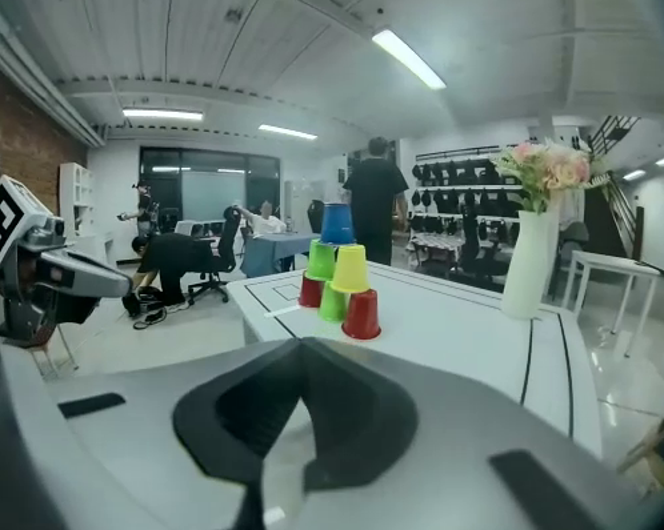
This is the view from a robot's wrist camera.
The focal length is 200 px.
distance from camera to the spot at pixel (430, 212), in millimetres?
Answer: 3214
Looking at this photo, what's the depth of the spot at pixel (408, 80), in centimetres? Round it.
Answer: 210
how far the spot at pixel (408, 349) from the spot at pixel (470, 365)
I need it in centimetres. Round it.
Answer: 10
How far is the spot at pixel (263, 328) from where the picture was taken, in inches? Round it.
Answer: 14
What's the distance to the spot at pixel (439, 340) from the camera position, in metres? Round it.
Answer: 0.34
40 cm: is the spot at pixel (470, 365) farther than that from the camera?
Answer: no
